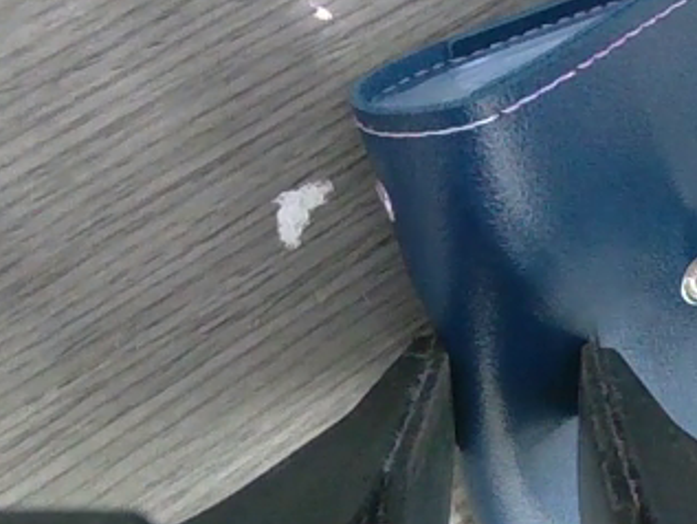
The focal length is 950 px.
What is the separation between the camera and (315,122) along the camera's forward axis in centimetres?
13.4

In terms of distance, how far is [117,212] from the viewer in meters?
0.13

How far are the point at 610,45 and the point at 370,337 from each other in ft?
0.19

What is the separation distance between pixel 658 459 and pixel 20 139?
82 mm

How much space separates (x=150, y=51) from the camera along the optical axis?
123 mm

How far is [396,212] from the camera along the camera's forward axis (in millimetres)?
129

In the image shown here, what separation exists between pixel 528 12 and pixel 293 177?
4.1 centimetres

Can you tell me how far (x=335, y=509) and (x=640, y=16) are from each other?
7.9cm

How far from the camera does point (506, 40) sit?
0.437 feet

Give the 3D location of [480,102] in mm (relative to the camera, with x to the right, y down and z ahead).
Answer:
(17, -20, 119)

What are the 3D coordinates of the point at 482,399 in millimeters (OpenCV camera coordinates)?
(20, 20, 140)

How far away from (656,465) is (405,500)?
0.03 meters

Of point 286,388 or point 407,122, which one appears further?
point 286,388

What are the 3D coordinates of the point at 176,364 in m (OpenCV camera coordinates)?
(-0.023, 0.014, 0.138)

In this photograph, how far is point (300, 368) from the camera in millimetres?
145

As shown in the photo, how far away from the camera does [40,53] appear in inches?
4.67

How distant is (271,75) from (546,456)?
2.80 inches

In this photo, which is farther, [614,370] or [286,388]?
[286,388]

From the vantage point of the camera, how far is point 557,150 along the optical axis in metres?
0.13

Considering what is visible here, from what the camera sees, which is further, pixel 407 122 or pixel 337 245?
pixel 337 245

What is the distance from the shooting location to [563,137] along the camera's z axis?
126mm
